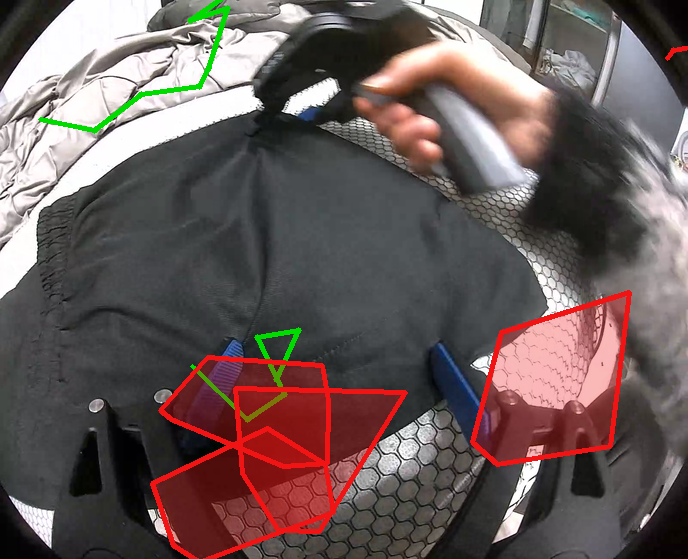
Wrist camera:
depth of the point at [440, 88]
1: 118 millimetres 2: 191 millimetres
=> 1
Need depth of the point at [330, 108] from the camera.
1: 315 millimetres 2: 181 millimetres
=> 2
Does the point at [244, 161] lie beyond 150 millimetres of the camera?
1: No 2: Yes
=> 2
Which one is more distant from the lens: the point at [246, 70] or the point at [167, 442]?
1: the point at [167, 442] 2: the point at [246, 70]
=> 2
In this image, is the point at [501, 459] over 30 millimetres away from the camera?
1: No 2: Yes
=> 2
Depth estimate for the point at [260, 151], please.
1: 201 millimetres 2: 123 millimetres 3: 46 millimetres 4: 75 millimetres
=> 1
